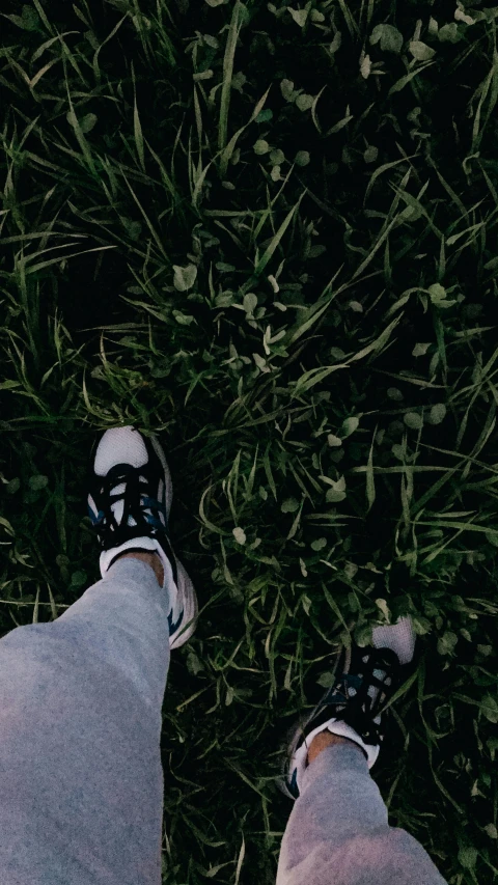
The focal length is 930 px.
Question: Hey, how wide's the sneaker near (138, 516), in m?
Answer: Around 0.101 m

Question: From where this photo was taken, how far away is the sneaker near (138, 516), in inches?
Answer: Around 45.6 in

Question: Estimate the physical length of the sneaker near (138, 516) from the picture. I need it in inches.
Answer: Around 11.0 in

